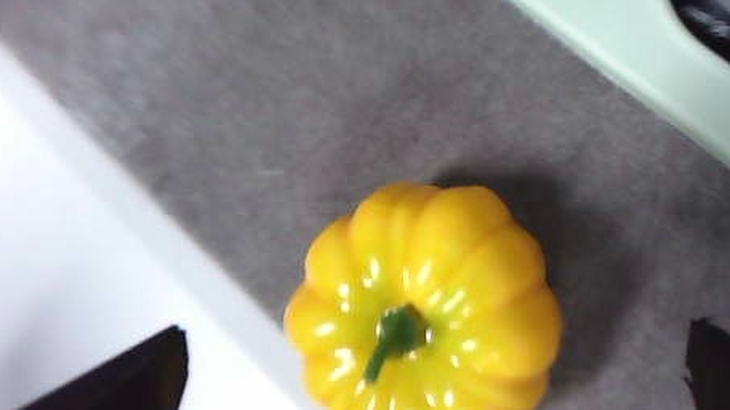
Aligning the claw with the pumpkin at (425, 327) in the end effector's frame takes 4 millimetres to the left and 40 millimetres down.
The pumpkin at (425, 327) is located 77 millimetres from the end effector's fingertips.
